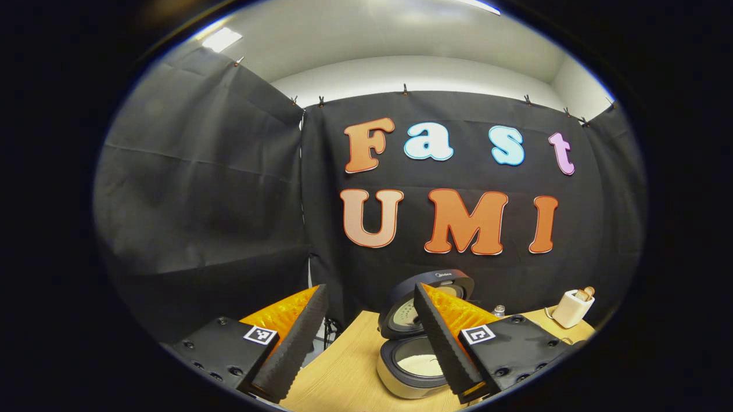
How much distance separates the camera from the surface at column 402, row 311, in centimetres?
Approximately 28.7 centimetres

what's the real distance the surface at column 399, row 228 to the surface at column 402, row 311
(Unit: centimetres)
Approximately 56.0 centimetres

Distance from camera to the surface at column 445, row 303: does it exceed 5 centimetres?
Yep

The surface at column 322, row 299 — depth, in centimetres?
Approximately 13.1 centimetres

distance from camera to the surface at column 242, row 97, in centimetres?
Approximately 52.7 centimetres

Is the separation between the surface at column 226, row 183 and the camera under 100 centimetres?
Yep

